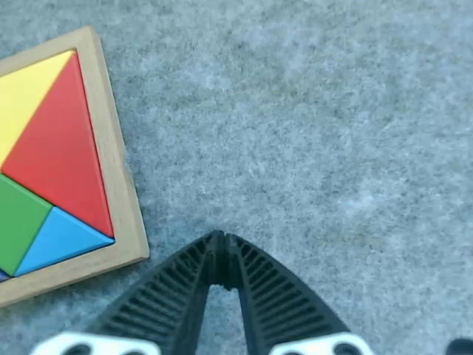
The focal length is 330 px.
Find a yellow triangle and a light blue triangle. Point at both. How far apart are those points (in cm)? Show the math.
Yellow triangle: at (25, 86), depth ≈ 16.8 cm
Light blue triangle: at (63, 238), depth ≈ 14.6 cm
Gap in the image plane ≈ 7.9 cm
Depth gap = 16.8 - 14.6 = 2.2 cm
Straight-line distance = √(gap in the image plane² + depth gap²) = √(7.9² + 2.2²) = 8.2 cm
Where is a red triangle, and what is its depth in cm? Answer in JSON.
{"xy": [53, 160], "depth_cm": 15.5}
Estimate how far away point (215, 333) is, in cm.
13.6
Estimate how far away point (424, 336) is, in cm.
12.7
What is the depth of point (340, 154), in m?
0.146
